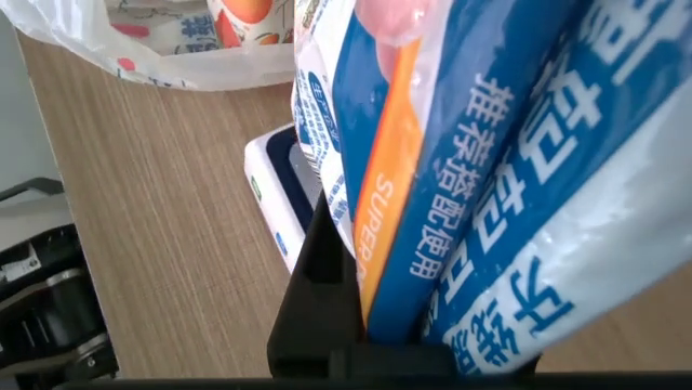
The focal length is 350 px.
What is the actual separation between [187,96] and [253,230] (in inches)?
5.05

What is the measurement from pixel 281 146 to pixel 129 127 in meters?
0.139

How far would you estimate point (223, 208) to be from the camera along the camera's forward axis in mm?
276

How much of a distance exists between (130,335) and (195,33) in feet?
0.820

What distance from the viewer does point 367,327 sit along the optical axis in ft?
0.227

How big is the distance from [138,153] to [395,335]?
0.905 feet

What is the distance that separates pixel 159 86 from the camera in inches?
11.62

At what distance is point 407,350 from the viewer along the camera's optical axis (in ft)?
0.206

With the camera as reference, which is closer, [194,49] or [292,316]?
[292,316]

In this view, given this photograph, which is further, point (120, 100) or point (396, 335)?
point (120, 100)

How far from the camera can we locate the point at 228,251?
0.267 meters

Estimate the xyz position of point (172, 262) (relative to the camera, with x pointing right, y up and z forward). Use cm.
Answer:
(-12.7, -5.0, 25.7)

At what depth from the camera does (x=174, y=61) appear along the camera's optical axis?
0.784 ft

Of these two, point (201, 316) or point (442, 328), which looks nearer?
point (442, 328)

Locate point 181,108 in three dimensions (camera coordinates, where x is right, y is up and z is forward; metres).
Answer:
(-0.137, 0.071, 0.293)

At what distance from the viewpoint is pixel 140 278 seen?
9.85 inches

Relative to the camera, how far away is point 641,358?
1.019 ft

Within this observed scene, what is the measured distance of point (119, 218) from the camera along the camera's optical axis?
25.9 centimetres

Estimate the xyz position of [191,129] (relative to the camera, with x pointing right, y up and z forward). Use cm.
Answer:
(-12.6, 5.3, 29.0)

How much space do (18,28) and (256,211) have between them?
0.219 metres

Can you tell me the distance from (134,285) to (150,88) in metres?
0.160
